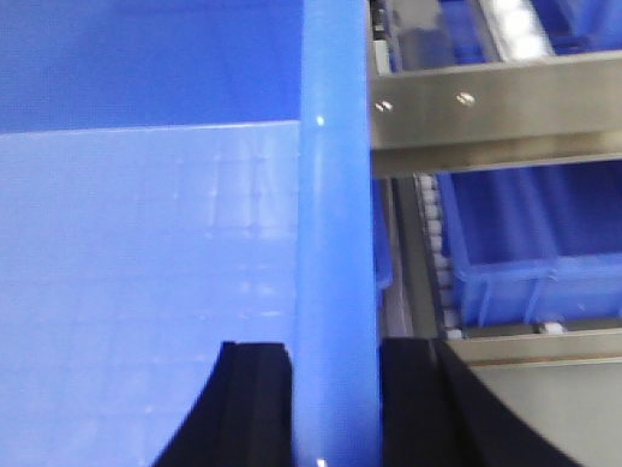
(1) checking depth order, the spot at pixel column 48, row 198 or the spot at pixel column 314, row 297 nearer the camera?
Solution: spot at pixel column 314, row 297
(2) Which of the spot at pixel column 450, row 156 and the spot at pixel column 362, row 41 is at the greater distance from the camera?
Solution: spot at pixel column 450, row 156
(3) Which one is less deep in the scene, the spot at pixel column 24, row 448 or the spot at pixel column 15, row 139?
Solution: spot at pixel column 24, row 448
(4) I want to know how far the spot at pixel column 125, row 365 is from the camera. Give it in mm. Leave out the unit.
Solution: 277
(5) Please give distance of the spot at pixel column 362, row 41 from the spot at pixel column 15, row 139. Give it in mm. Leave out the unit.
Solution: 251
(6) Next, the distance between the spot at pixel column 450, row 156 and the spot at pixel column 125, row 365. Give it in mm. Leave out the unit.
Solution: 291
